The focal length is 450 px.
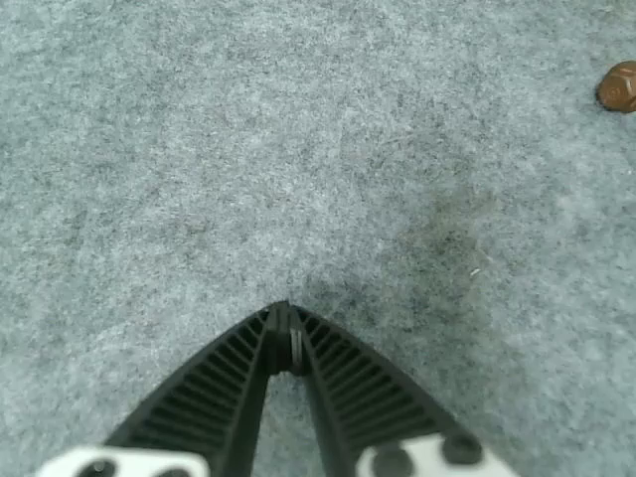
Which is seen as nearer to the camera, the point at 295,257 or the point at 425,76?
the point at 295,257

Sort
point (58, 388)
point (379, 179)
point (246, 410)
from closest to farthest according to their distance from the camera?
point (246, 410) → point (58, 388) → point (379, 179)

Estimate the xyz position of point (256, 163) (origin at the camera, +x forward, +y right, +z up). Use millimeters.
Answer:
(171, -23, 29)

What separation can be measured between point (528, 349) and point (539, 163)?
0.073 m

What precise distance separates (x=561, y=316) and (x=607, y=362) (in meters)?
0.021

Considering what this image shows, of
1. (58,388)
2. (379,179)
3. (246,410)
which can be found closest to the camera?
(246,410)

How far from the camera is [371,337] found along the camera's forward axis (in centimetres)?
15.3

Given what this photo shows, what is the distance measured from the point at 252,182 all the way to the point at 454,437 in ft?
0.385

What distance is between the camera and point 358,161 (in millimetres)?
174

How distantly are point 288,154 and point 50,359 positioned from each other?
10.7cm

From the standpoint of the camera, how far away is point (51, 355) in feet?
0.478

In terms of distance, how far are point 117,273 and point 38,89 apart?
8.4 cm

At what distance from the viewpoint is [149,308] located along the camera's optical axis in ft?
0.499

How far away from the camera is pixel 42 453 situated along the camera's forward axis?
0.449 feet

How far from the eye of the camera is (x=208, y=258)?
0.158m

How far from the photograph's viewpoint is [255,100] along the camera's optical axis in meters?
0.180

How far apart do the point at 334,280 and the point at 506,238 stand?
0.218 ft

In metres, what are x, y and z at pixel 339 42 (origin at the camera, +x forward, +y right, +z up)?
(0.191, 0.010, 0.084)

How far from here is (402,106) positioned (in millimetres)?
183

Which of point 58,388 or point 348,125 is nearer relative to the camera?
point 58,388

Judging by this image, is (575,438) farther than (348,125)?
No

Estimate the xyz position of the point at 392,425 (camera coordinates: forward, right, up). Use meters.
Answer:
(0.082, 0.014, -0.034)

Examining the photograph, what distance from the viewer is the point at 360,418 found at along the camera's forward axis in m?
0.084
